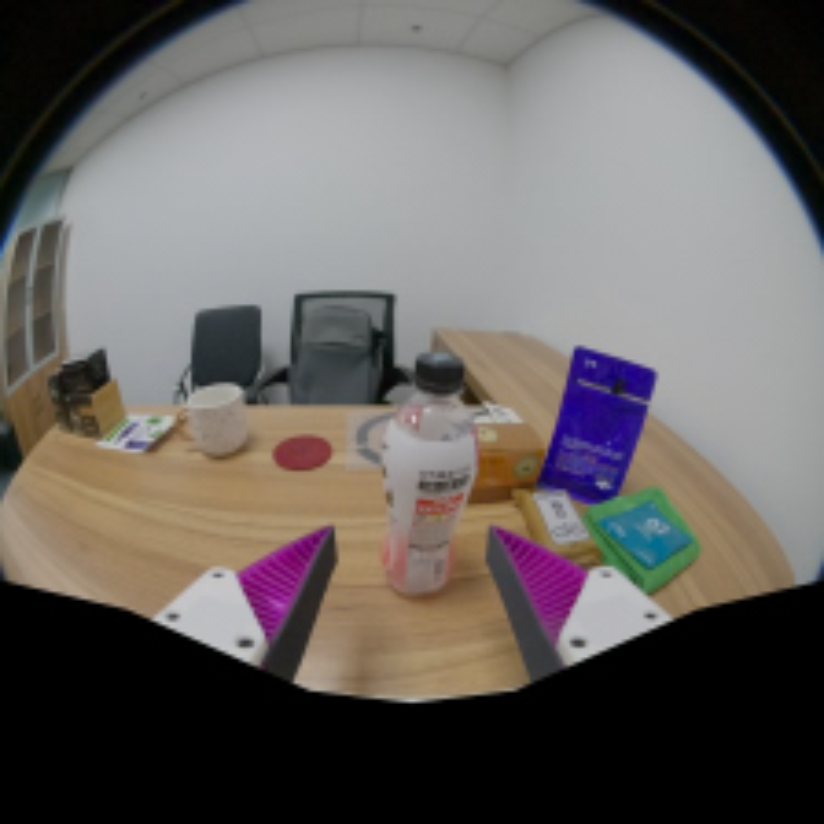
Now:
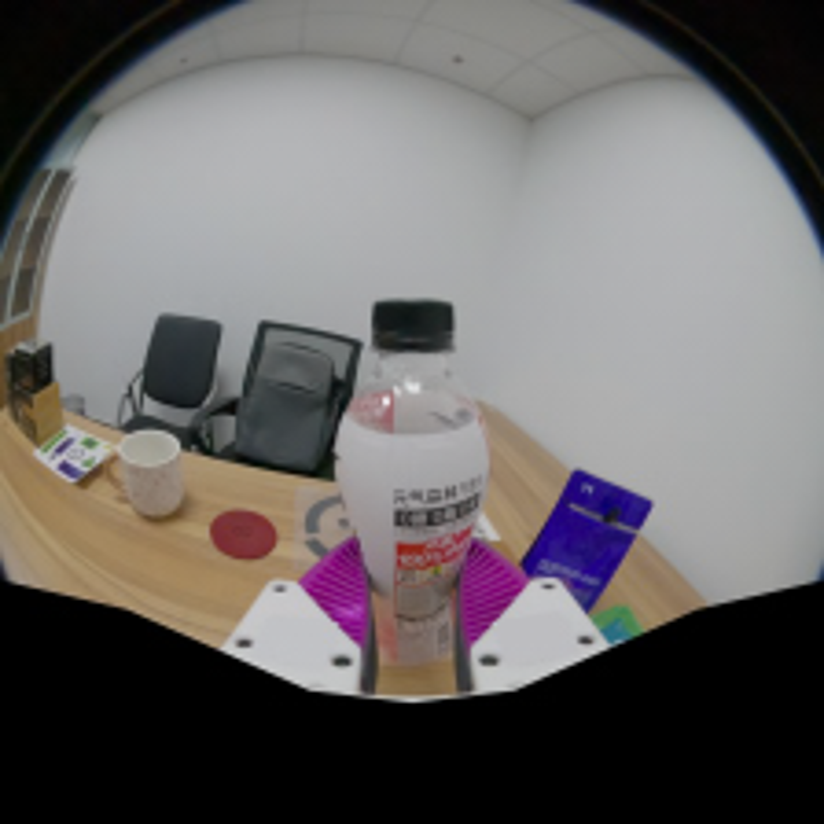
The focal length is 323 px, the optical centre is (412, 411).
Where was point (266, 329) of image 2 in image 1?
[302, 300]
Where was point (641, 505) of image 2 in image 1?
[646, 376]
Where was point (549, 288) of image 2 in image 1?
[560, 215]
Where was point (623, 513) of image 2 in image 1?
[630, 384]
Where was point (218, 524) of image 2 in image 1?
[280, 449]
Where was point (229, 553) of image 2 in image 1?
[291, 468]
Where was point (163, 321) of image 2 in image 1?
[202, 317]
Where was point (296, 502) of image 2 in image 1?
[347, 423]
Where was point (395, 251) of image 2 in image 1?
[408, 207]
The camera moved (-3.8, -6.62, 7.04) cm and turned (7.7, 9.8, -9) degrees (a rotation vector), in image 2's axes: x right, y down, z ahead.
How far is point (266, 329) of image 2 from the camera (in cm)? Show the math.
Match in image 1: (302, 300)
Lens distortion: too large to triangulate
Depth ≈ 111.5 cm
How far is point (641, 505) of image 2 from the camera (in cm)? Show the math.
Match in image 1: (646, 376)
Lens distortion: too large to triangulate
Depth ≈ 28.8 cm
